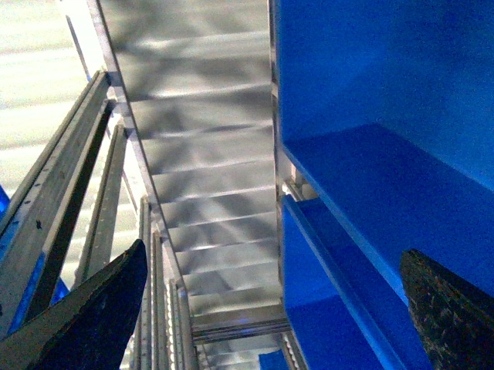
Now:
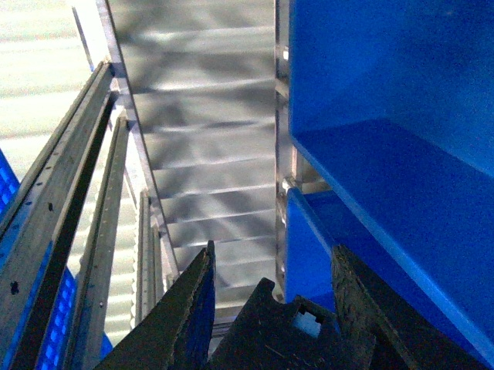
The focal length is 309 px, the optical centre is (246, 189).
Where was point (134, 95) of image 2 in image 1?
[131, 103]
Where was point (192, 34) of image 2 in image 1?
[189, 40]
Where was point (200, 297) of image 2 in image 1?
on the gripper
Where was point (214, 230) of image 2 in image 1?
[216, 234]
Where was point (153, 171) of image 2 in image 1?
[152, 177]
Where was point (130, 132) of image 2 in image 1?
[128, 140]
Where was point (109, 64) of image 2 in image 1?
[105, 73]
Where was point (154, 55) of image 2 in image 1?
[151, 62]
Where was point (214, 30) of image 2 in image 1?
[210, 36]
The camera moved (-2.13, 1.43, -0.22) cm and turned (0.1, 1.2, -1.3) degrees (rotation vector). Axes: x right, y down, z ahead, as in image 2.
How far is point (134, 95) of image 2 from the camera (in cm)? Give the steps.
In image 1: (131, 103)
Lens distortion: small
Corrected for the turn = (131, 103) rotated by (-0.1, -1.2, 1.3) degrees = (126, 100)
Shift in x = 126 - 134 = -8 px, too small to triangulate
Estimated depth ≈ 88.2 cm
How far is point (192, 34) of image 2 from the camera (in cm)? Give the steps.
In image 1: (189, 40)
Lens distortion: small
Corrected for the turn = (189, 40) rotated by (-0.1, -1.2, 1.3) degrees = (186, 39)
Shift in x = 186 - 192 = -6 px, too small to triangulate
Estimated depth ≈ 81.7 cm
